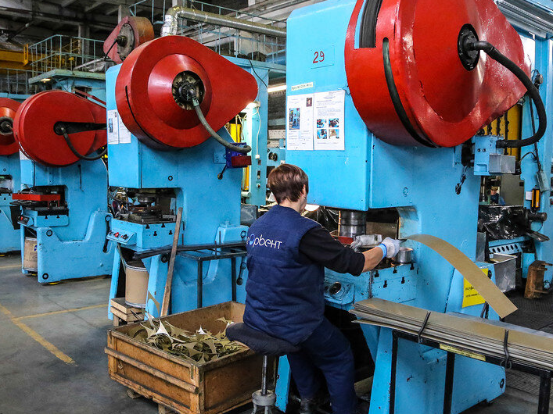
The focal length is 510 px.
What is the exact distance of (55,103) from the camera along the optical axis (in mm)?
5699

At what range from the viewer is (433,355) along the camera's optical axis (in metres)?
2.70

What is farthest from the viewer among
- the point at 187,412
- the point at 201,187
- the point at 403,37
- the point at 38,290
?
the point at 38,290

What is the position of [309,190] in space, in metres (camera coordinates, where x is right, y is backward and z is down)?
(0.17, -2.65, -0.08)

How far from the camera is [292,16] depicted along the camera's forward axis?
2.73 metres

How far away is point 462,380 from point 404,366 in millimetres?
609

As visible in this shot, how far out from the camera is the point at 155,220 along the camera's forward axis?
13.8 feet

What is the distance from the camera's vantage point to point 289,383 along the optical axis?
2.95 metres

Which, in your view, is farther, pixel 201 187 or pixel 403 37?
pixel 201 187

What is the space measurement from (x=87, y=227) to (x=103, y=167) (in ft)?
2.68

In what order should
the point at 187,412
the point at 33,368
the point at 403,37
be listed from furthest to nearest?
1. the point at 33,368
2. the point at 187,412
3. the point at 403,37

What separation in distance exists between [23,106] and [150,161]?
8.38 feet

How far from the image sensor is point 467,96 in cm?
239

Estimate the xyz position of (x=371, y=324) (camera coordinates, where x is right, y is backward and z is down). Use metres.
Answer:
(0.43, -2.32, 0.53)

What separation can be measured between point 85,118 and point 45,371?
10.7ft

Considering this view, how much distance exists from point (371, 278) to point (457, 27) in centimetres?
121

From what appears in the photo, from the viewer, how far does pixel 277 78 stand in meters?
9.33

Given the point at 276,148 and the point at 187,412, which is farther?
the point at 276,148

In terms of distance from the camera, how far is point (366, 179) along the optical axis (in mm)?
2409

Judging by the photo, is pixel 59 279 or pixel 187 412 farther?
pixel 59 279

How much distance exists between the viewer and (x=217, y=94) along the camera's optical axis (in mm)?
4088

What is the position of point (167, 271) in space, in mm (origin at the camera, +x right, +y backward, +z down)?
(-893, -4134, 529)

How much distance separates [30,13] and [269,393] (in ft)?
53.6
